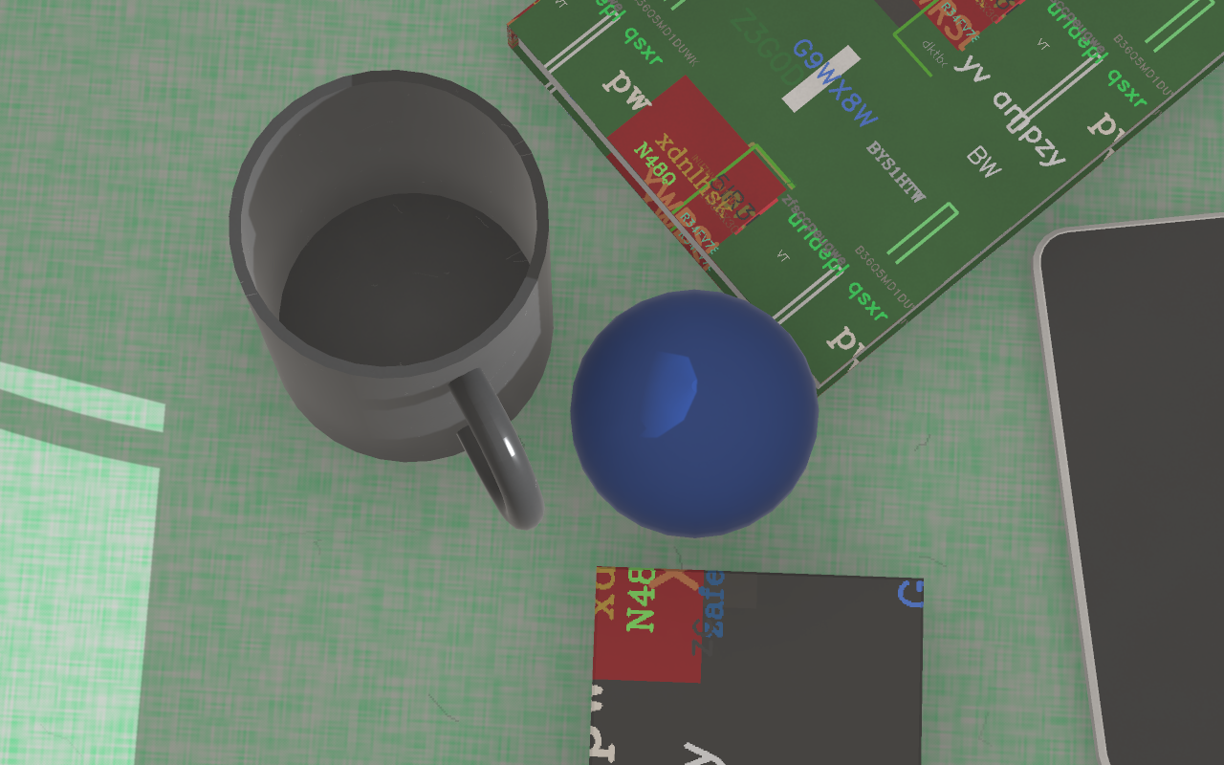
### Could you tell me the width of the ball? Answer in inches.
2.6

### Depth to the ball, please. Answer in inches.
32.2

### Depth reading at the mug? Answer in inches.
35.0

